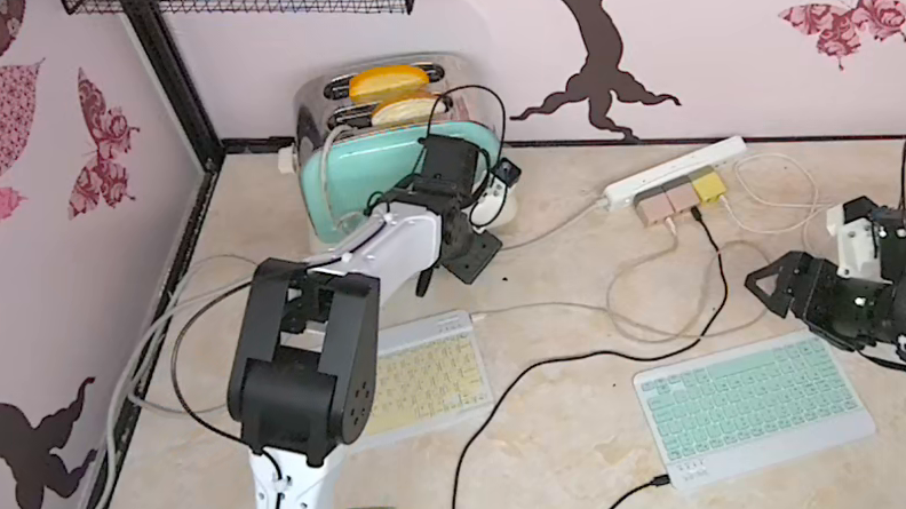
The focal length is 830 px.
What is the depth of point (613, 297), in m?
1.046
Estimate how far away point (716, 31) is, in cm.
114.1
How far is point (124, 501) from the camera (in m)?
0.910
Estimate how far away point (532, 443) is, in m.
0.940
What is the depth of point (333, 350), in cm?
59.9
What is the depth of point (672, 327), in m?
1.028
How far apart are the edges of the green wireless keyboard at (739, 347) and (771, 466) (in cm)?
14.5
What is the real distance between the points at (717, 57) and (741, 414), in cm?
50.9
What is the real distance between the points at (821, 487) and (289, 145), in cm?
75.8
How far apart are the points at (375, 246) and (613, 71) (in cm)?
59.9
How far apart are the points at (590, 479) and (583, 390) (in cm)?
10.7
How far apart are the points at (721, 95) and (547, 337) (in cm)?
46.6
